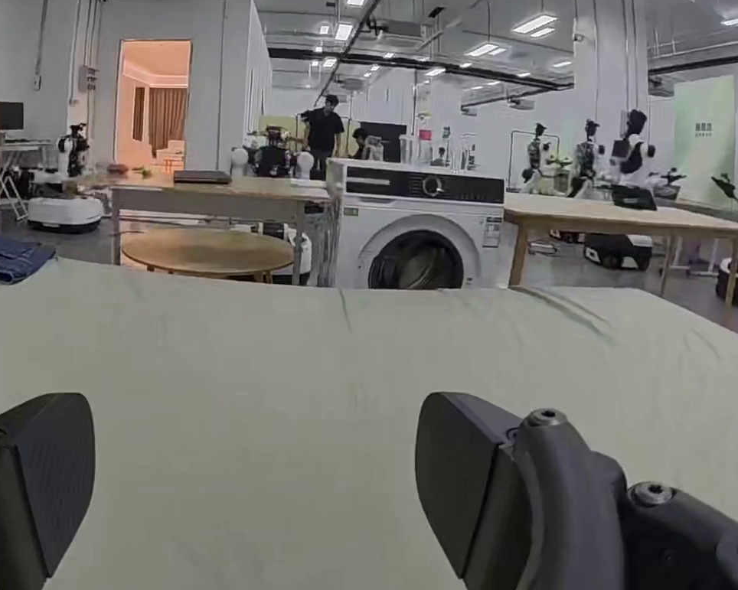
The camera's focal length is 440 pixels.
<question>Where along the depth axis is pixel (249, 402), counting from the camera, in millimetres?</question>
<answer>Roughly 528 millimetres</answer>
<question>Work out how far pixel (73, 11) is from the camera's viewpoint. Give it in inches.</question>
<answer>Roughly 154.8 inches</answer>
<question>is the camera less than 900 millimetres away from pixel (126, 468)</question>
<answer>Yes</answer>
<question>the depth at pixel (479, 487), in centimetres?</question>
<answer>Roughly 10.7 centimetres</answer>
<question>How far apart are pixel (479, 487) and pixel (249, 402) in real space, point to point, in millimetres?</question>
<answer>Roughly 464 millimetres</answer>
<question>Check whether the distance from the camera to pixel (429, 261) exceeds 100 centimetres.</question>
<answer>Yes</answer>
